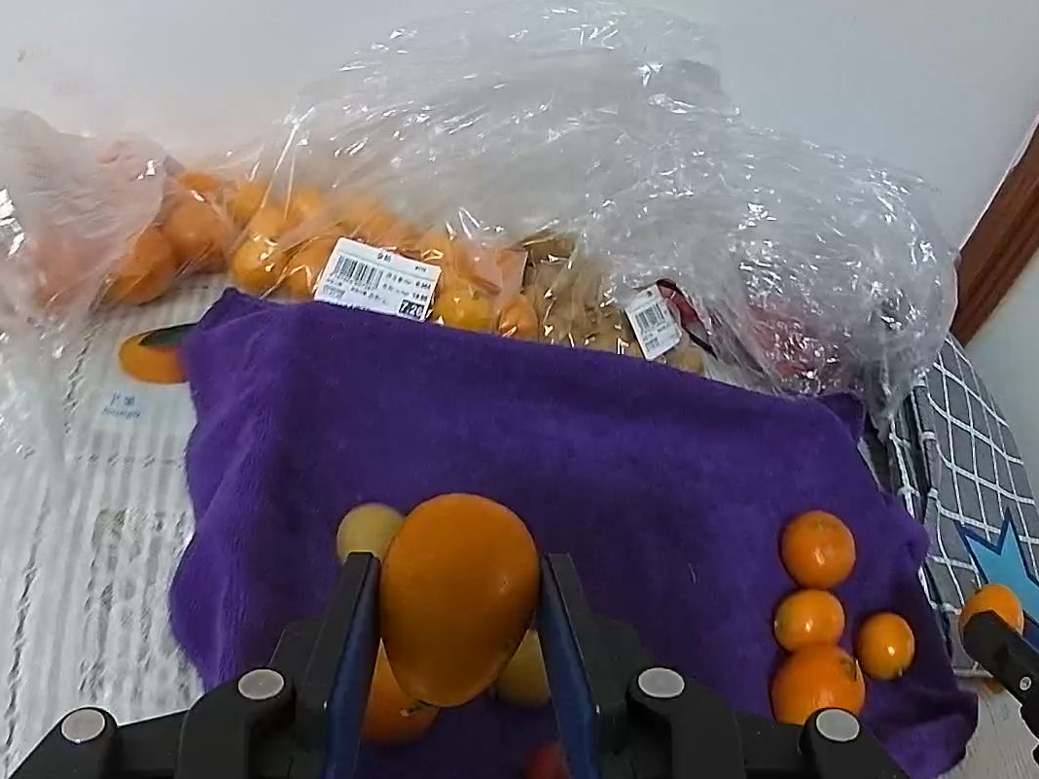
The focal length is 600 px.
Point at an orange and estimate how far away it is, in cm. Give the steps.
Pixel: (459, 570)
Endpoints: (380, 590), (532, 609)
Size in pixels = √((532 - 380)² + (609 - 590)²) = 153 px
Physical size ≈ 2.8 cm
Distance from the camera = focal length · physical size / size in pixels = 600 · 2.8 / 153 = 11.0 cm
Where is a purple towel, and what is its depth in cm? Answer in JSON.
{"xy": [664, 478], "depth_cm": 28.8}
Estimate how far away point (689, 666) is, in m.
0.22
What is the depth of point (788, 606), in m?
0.23
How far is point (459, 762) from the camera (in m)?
0.17
